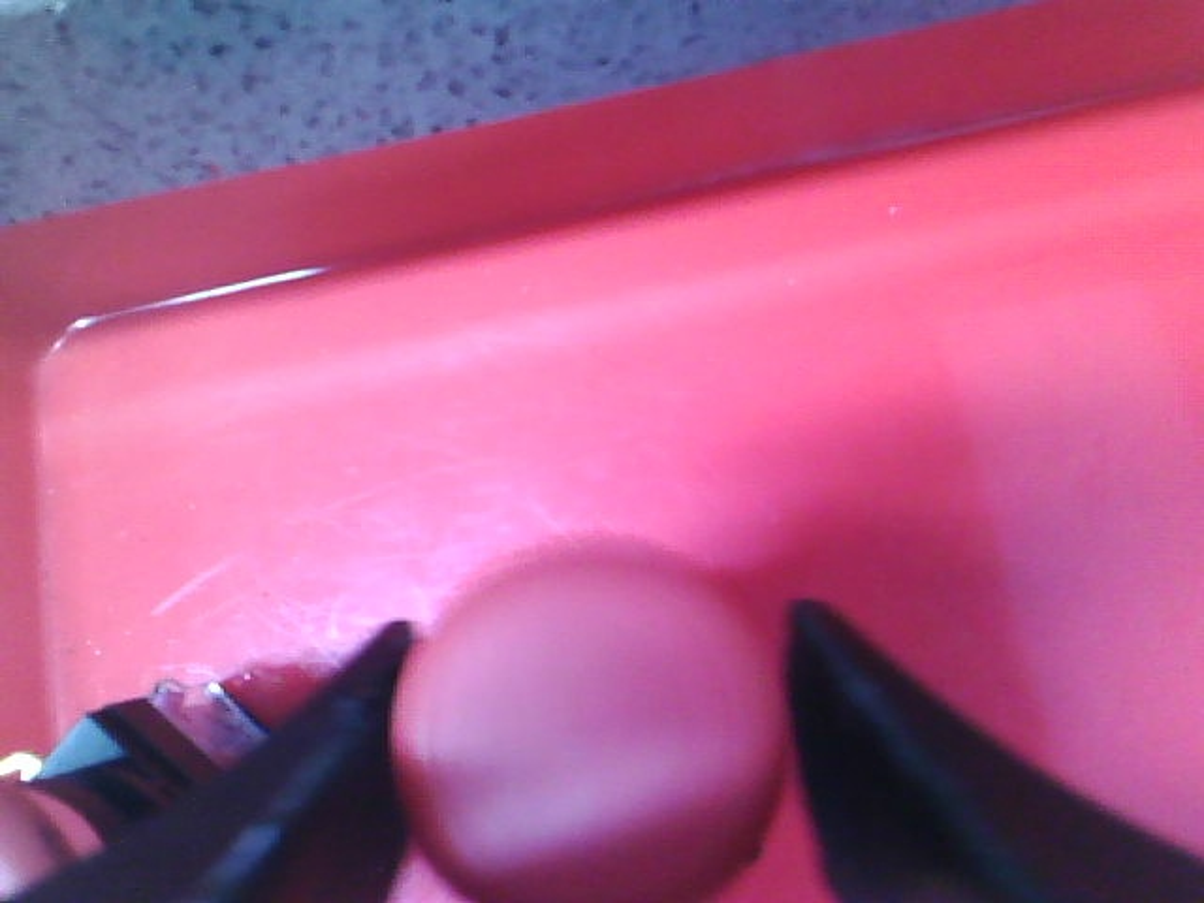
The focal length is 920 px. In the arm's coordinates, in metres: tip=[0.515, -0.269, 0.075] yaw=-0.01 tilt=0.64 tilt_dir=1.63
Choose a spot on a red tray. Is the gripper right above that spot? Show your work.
Red tray: at (892, 384)
Spot straight below the gripper: (620, 683)
Gap right in the image ≈ 0.048 m
Gap up in the image ≈ 0.051 m
Image right, in the arm's axes = (cos(yaw), sin(yaw)) = (cos(-0.01), sin(-0.01)) = (1.000, -0.010)
Image up, in the arm's axes = (-sin(yaw), cos(yaw)) = (0.010, 1.000)
Move = gap right × image right + gap up × image up = 0.048 × (1.000, -0.010) + 0.051 × (0.010, 1.000) = (0.049, 0.051) m
Target = tip + move = (0.515, -0.269) + (0.049, 0.051) = (0.564, -0.218) m
Length of the move = √(0.049² + 0.051²) = 0.071 m
Lined up (within 0.02 m)? 0.071 ≥ 0.02, so no
